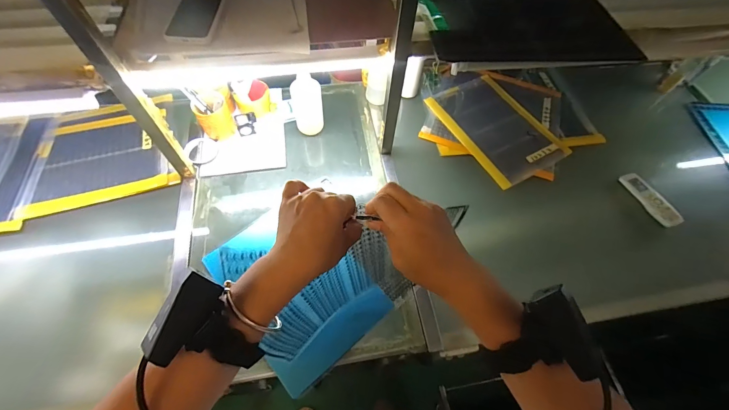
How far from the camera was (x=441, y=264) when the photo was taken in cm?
30.2

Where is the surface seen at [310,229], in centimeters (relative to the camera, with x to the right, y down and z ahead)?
(-5.3, 2.4, 31.5)

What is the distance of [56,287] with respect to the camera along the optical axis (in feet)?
2.362

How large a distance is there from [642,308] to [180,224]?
1041mm

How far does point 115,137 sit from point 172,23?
445 millimetres

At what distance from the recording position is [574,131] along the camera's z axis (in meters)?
0.931

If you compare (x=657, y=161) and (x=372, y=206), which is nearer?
(x=372, y=206)

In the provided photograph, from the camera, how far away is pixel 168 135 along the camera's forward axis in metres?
0.674

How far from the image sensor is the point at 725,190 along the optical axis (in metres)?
0.930

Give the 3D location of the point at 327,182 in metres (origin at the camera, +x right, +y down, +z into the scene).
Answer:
(-0.094, -0.056, 0.817)

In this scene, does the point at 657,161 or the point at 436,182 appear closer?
the point at 436,182

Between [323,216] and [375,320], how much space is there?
0.411 metres

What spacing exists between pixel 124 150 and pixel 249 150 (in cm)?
31.3

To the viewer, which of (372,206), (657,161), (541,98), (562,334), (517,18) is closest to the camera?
(562,334)

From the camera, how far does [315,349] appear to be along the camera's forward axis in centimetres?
61.7

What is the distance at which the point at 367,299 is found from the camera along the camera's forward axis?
0.658 metres

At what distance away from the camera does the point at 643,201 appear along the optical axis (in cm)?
81.4

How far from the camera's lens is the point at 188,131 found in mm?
860

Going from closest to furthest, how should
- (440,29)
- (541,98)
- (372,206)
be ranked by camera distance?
1. (372,206)
2. (440,29)
3. (541,98)

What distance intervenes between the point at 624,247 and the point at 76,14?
47.63 inches

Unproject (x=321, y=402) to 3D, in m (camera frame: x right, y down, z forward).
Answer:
(-0.169, 0.770, 1.249)

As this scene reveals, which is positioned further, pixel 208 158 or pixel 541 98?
pixel 541 98

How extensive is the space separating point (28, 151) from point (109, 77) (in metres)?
0.501
